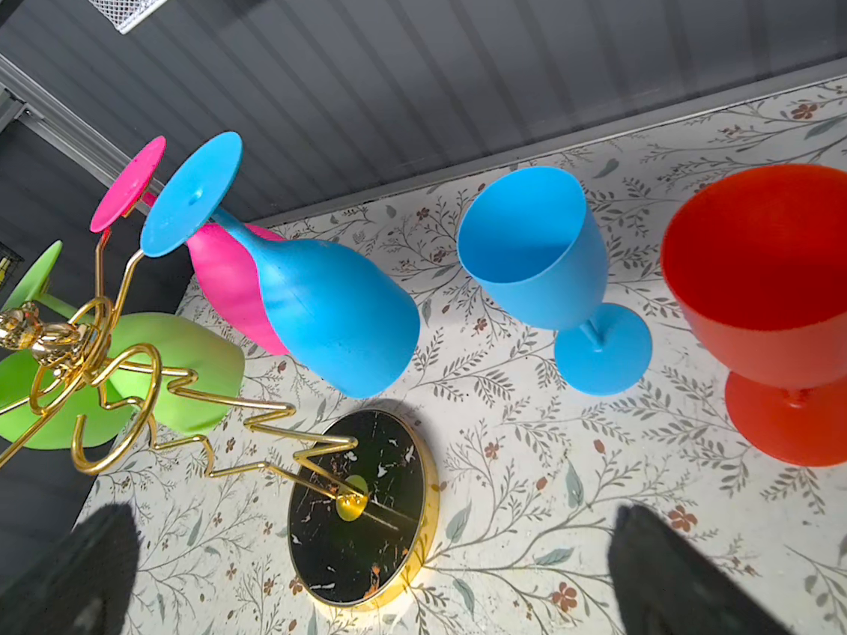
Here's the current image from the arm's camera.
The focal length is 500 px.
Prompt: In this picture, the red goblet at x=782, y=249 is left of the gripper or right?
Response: right

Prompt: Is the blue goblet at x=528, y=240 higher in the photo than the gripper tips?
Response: yes

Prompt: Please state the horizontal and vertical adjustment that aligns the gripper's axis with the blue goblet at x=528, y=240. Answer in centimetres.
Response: right by 11.5cm, then down by 7.2cm

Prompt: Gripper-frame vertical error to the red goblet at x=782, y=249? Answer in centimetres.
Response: down by 2.9cm

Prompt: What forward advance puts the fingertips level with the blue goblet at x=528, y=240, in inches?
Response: roughly 10.3in

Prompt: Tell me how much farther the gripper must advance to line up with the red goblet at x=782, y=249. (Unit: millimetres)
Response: roughly 163mm

